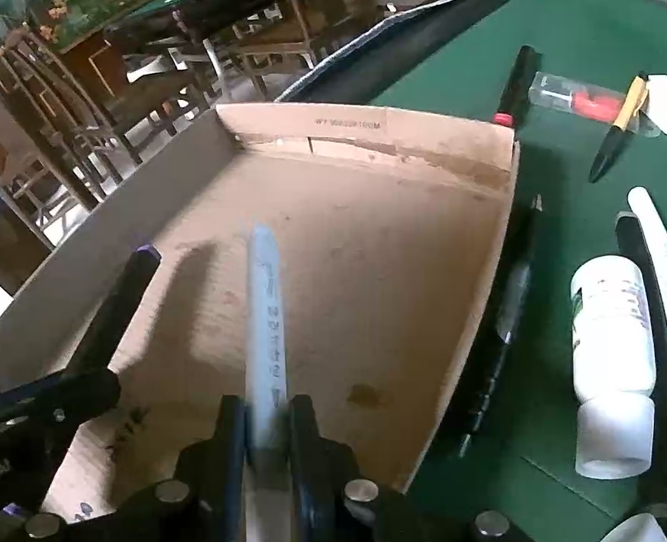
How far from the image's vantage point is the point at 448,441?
0.471 ft

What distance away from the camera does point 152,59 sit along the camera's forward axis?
6.487 ft

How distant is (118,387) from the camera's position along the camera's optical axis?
156 millimetres

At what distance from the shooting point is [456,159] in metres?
0.223

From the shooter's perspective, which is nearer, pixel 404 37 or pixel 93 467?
pixel 93 467

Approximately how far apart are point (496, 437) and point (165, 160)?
240 millimetres

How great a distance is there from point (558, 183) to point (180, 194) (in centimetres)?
23.5

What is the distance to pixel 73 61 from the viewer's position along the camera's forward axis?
215.7 cm

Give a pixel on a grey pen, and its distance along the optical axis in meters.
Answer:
[267, 330], 0.137 meters

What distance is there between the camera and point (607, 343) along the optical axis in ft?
0.411

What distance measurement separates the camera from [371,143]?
0.805 feet

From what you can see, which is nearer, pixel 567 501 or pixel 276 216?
pixel 567 501

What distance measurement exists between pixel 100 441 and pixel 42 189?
2.383 meters

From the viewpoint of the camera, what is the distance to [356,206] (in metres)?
0.229

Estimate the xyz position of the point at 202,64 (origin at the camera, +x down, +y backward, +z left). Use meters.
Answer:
(-1.046, -1.871, 0.615)

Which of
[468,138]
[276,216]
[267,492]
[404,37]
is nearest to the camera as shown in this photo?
[267,492]

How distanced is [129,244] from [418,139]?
7.10 inches

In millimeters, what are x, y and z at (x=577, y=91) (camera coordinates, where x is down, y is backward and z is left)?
(-134, -259, -187)

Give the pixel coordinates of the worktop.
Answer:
(579,41)
